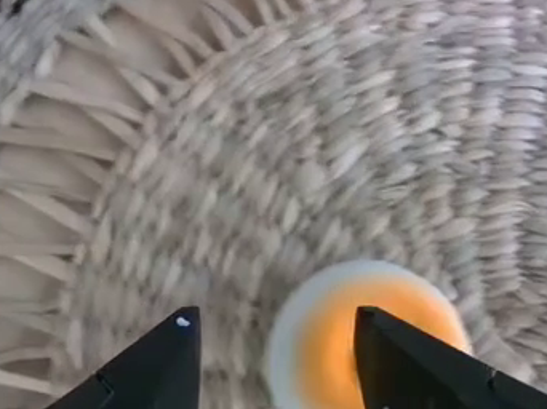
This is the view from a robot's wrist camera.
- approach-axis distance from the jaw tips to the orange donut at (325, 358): 0.2in.
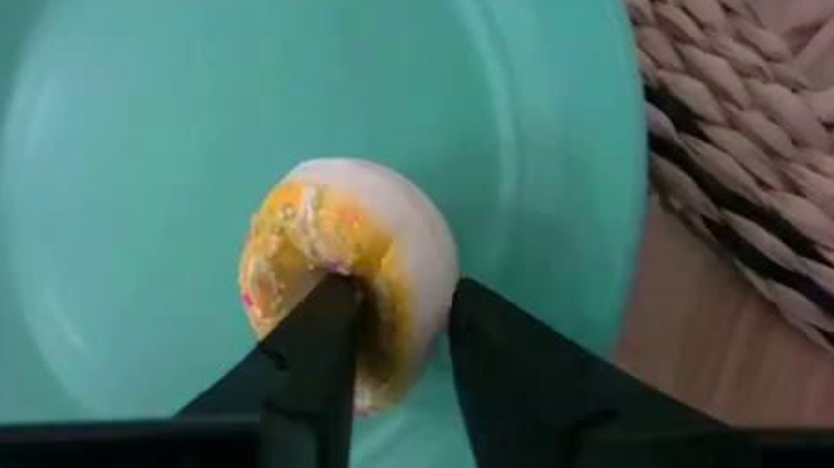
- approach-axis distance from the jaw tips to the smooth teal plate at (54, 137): 2.4in.
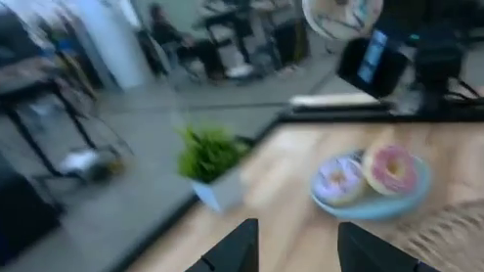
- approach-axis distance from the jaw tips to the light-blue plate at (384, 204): 12.9in.
